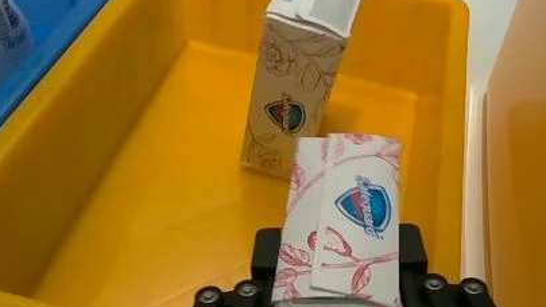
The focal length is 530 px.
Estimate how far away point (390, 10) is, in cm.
29.2
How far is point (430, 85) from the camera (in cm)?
32.2
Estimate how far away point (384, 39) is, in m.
0.31
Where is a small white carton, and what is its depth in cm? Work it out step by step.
Location: (341, 234)
Edge pixels: (280, 244), (397, 243)
Size in pixels = √((397 − 280)² + (244 − 243)²) = 117 px
True size ≈ 3.4 cm
Distance = focal length × true size / size in pixels = 530 × 3.4 / 117 = 15.4 cm
